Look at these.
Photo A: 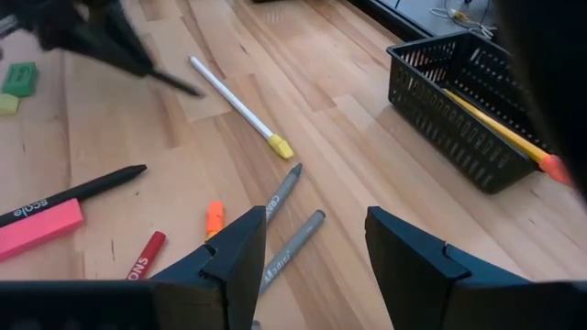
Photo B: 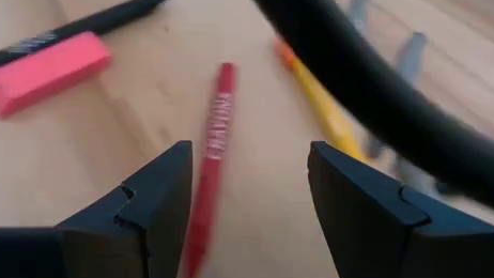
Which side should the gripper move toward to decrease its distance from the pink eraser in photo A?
left
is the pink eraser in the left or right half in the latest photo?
left
